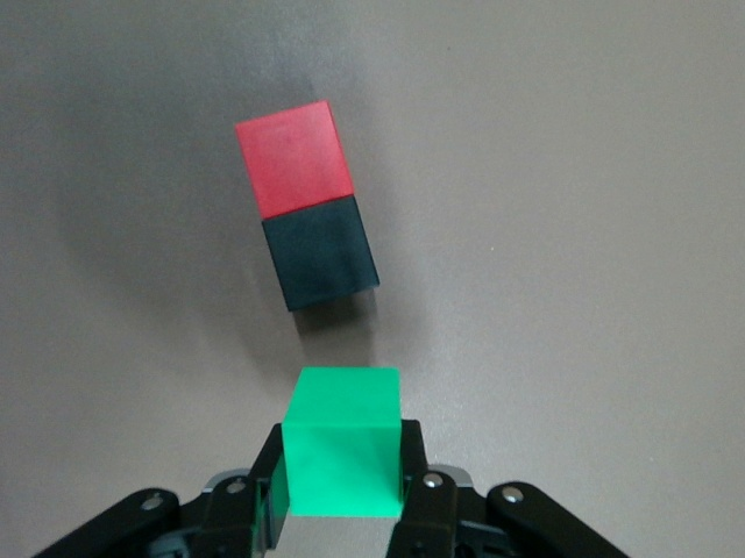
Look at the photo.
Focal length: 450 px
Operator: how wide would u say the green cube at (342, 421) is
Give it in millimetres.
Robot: approx. 34 mm
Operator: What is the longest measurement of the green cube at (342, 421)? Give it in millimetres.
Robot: approx. 47 mm
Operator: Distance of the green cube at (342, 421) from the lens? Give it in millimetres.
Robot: approx. 130 mm
